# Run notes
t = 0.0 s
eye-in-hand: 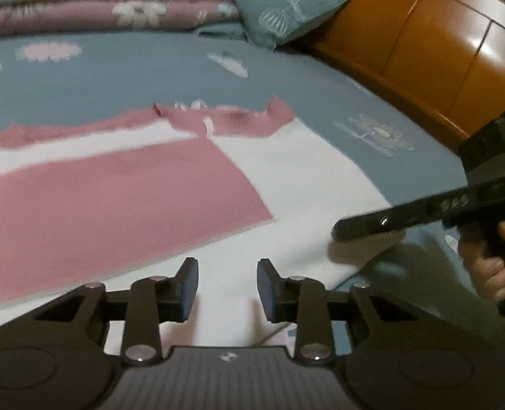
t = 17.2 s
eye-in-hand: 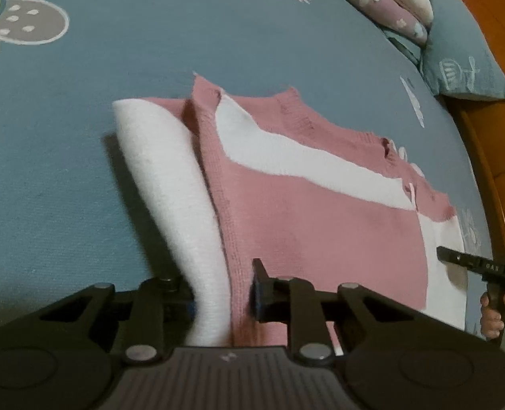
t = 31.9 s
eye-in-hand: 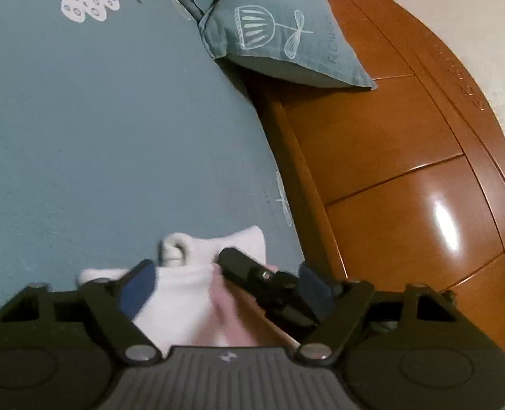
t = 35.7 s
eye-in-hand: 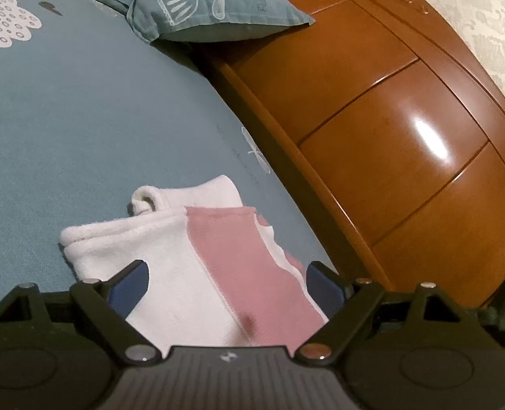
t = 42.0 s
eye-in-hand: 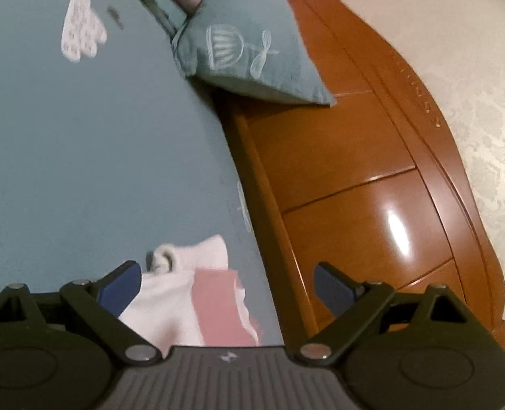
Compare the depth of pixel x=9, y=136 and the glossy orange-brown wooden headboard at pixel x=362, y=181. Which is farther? the glossy orange-brown wooden headboard at pixel x=362, y=181
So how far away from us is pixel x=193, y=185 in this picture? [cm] about 40.5 cm
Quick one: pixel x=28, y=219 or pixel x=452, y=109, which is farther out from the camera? pixel x=452, y=109
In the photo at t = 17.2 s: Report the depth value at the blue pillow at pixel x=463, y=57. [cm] about 70.3 cm
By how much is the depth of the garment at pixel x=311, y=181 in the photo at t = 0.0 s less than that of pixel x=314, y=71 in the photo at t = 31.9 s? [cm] 26.8 cm
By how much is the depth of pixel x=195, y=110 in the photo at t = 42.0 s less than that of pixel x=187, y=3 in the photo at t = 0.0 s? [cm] 21.2 cm
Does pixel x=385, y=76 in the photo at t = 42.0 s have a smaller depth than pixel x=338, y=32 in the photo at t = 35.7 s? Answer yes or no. no
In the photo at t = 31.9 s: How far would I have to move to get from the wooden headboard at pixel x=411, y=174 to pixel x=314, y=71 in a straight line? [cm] about 30.0 cm
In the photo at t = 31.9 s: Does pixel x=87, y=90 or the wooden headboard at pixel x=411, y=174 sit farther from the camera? the wooden headboard at pixel x=411, y=174
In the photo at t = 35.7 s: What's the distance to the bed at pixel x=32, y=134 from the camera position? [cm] about 15.6 cm
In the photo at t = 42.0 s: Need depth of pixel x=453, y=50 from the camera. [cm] about 85.3 cm
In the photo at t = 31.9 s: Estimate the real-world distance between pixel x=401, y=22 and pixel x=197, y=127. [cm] about 85.4 cm
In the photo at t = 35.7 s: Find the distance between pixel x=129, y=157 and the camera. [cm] about 24.0 cm
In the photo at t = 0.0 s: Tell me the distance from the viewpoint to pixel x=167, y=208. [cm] about 22.8 cm
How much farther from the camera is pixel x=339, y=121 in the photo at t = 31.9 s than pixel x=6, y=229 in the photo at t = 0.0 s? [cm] 47.9 cm
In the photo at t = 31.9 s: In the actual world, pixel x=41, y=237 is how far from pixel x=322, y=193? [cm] about 54.3 cm
